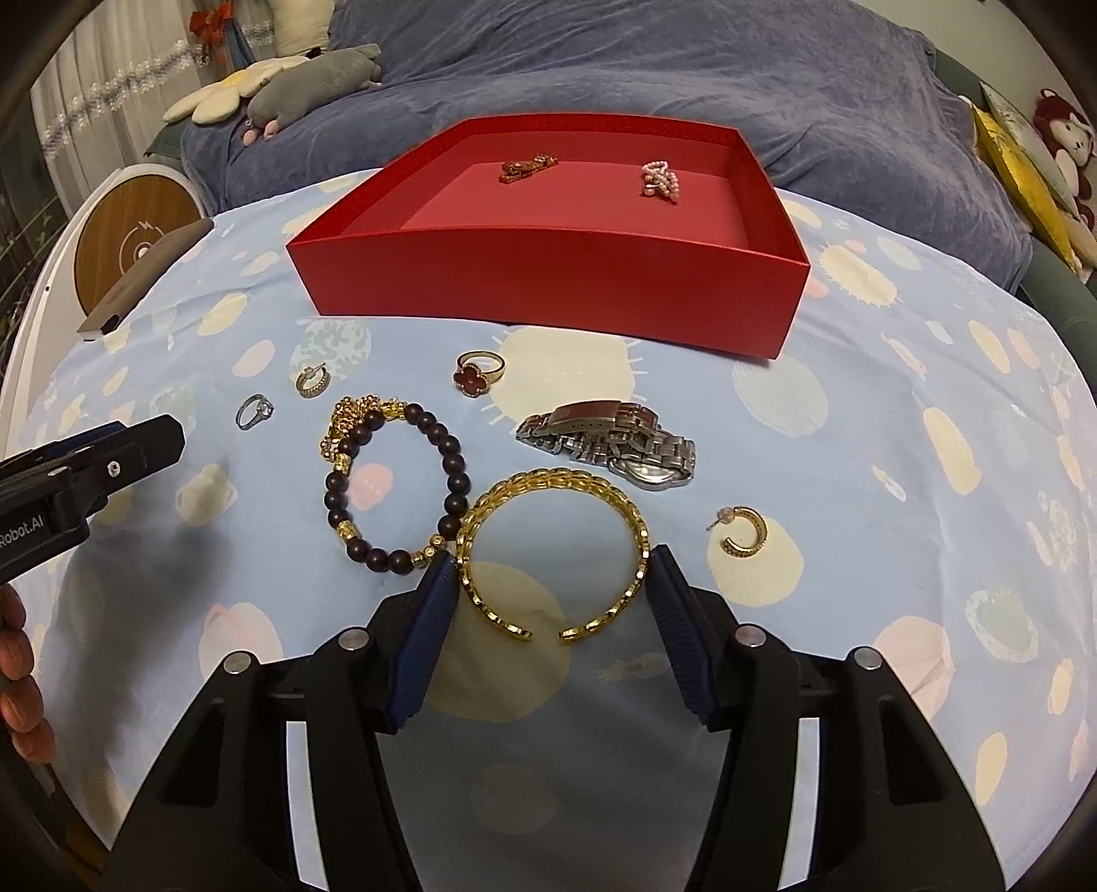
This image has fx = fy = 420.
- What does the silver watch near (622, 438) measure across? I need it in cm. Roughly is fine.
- Maybe 2 cm.
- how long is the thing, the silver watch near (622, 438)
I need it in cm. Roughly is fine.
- Around 5 cm long.
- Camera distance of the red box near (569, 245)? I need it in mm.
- Approximately 144 mm.
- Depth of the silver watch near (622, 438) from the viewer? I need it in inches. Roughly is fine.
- Its depth is about 5 in.
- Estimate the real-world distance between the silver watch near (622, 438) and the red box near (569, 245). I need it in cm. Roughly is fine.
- Around 7 cm, point to point.
